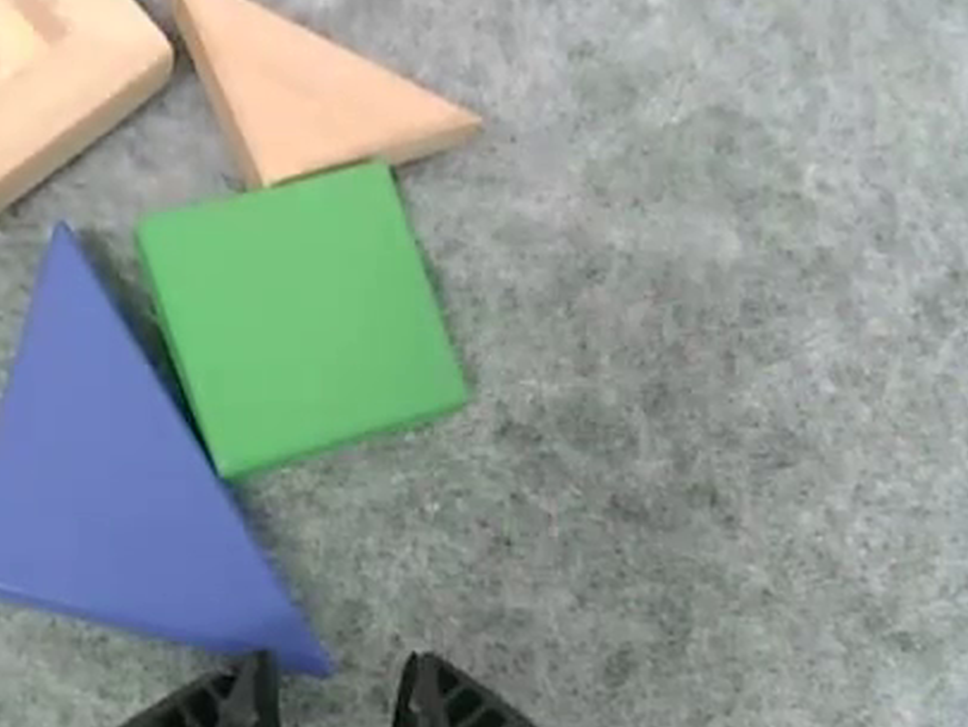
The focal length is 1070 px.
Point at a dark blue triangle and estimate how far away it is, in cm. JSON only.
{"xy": [103, 494], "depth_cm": 13.5}
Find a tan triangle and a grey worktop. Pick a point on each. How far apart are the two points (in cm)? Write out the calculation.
Tan triangle: at (303, 101), depth ≈ 14.8 cm
Grey worktop: at (768, 423), depth ≈ 16.8 cm
Offset across the image ≈ 8.3 cm
Depth offset = 16.8 − 14.8 = 2.0 cm
Distance = √(offset across the image² + depth offset²) = √(8.3² + 2.0²) = 8.5 cm
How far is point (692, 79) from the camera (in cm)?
17.1
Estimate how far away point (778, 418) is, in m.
0.17
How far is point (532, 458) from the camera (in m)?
0.16
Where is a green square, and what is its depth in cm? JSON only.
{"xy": [296, 308], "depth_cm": 14.3}
